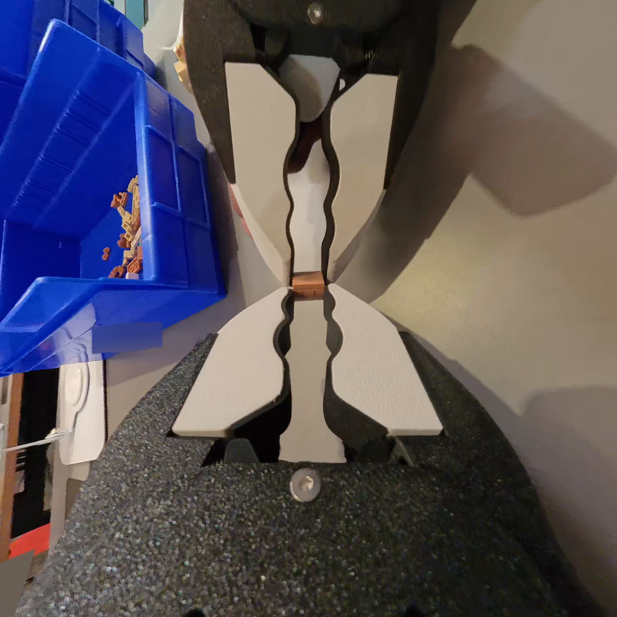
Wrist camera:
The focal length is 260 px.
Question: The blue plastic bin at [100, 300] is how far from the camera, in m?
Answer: I'd estimate 0.170 meters.

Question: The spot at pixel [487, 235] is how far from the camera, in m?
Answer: I'd estimate 0.141 meters.

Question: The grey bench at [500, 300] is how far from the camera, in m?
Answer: I'd estimate 0.135 meters.

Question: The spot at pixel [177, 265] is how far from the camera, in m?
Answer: I'd estimate 0.190 meters.

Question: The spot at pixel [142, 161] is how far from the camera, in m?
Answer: I'd estimate 0.201 meters.

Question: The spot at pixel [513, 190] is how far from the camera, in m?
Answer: I'd estimate 0.137 meters.

